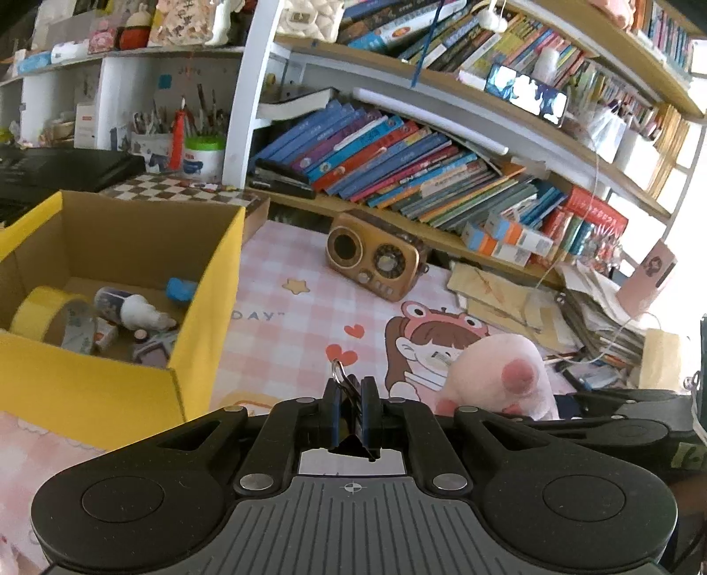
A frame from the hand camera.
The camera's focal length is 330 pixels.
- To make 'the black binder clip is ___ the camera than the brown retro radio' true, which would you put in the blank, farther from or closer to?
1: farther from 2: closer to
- 2
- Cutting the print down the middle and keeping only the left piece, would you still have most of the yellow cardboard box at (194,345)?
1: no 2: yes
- 2
